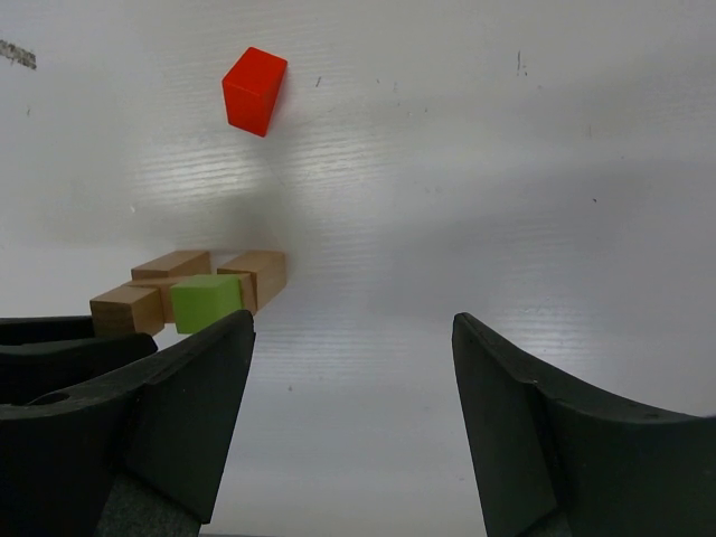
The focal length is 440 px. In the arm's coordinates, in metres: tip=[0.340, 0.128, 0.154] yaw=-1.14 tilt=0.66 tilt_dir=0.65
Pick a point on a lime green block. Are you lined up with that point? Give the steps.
Lime green block: pixel (205, 297)
Where the gripper would land if lowered vertically: (396, 246)
Offset right in the image ~ -0.082 m
Offset up in the image ~ -0.012 m
Image right, in the arm's axes = (cos(yaw), sin(yaw)) = (cos(-1.14), sin(-1.14)) = (0.418, -0.909)
Image up, in the arm's axes = (-sin(yaw), cos(yaw)) = (0.909, 0.418)
Move = offset right * image right + offset up * image up = -0.082 * (0.418, -0.909) + (-0.012) * (0.909, 0.418) = (-0.045, 0.070) m
Target = tip + move = (0.340, 0.128) + (-0.045, 0.070) = (0.295, 0.198) m
Length of the move = sqrt((-0.045)**2 + 0.070**2) = 0.083 m
Lined up (within 0.02 m)? 0.083 >= 0.02, so no
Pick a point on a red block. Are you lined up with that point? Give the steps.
Red block: pixel (252, 83)
Where the gripper would land if lowered vertically: (396, 246)
Offset right in the image ~ -0.081 m
Offset up in the image ~ 0.097 m
Image right, in the arm's axes = (cos(yaw), sin(yaw)) = (cos(-1.14), sin(-1.14)) = (0.418, -0.909)
Image up, in the arm's axes = (-sin(yaw), cos(yaw)) = (0.909, 0.418)
Move = offset right * image right + offset up * image up = -0.081 * (0.418, -0.909) + 0.097 * (0.909, 0.418) = (0.054, 0.114) m
Target = tip + move = (0.340, 0.128) + (0.054, 0.114) = (0.394, 0.242) m
Length of the move = sqrt(0.054**2 + 0.114**2) = 0.126 m
Lined up (within 0.02 m)? 0.126 >= 0.02, so no
